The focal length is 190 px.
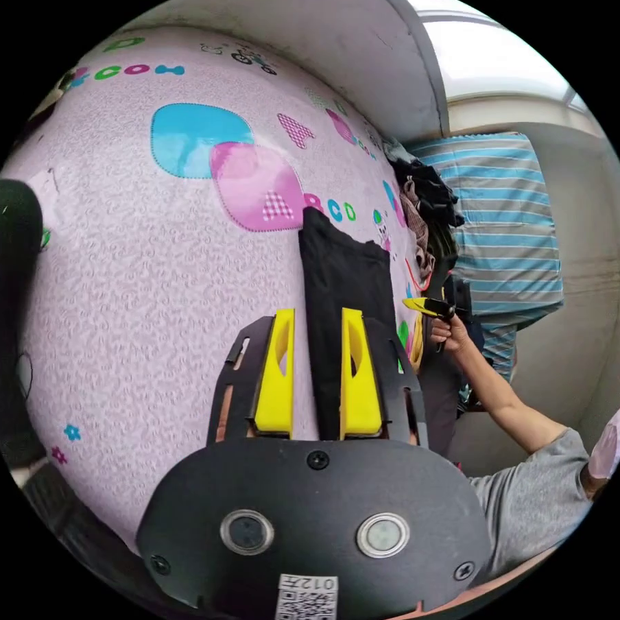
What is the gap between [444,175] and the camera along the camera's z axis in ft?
2.79

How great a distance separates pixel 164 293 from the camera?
0.13 metres

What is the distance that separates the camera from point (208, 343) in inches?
5.89

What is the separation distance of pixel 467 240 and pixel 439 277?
0.46 meters

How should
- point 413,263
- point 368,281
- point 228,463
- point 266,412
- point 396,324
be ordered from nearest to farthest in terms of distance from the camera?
1. point 228,463
2. point 266,412
3. point 368,281
4. point 396,324
5. point 413,263

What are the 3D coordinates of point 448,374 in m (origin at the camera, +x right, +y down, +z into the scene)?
(0.437, 0.200, 0.495)

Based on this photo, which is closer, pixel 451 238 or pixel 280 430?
pixel 280 430

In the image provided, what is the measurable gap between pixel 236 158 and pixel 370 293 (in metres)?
0.30

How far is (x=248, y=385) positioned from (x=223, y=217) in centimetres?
16.5

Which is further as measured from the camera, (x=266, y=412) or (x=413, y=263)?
(x=413, y=263)

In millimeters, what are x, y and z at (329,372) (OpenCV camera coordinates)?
(26, 84, 250)

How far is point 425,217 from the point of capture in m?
0.74

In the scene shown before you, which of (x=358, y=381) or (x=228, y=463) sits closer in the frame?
(x=228, y=463)

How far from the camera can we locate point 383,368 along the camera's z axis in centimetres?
8.0

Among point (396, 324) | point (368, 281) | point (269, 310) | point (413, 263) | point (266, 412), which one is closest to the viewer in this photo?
point (266, 412)

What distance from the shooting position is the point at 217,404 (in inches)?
2.61

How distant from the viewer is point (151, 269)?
0.387 feet

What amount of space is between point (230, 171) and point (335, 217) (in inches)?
7.72

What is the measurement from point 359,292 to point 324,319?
4.02 inches

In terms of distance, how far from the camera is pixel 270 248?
8.13 inches

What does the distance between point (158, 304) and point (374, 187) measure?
620 millimetres

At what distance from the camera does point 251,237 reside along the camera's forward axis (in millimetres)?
190

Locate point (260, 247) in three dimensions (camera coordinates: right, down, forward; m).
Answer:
(-0.053, -0.067, 0.197)
